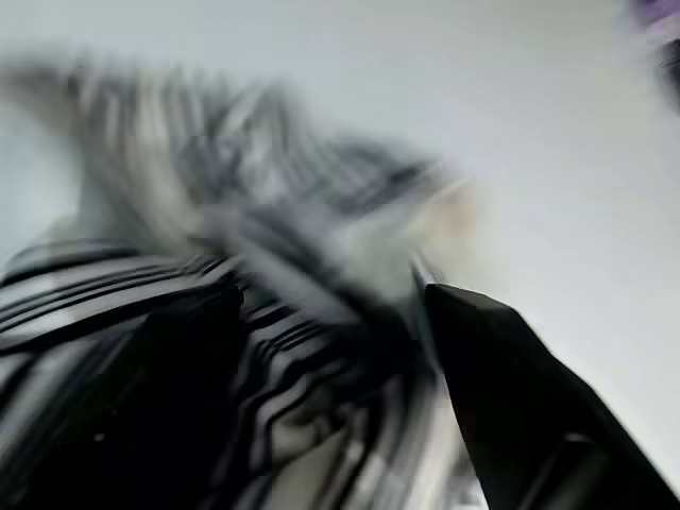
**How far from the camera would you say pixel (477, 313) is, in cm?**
~7.2 centimetres

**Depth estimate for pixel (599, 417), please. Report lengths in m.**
~0.053 metres

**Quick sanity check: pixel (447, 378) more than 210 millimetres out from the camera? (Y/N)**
N

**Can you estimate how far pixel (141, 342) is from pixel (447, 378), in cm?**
~7.5 centimetres

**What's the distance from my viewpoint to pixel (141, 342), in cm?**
~6.2 centimetres

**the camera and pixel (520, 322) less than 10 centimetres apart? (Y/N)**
Y

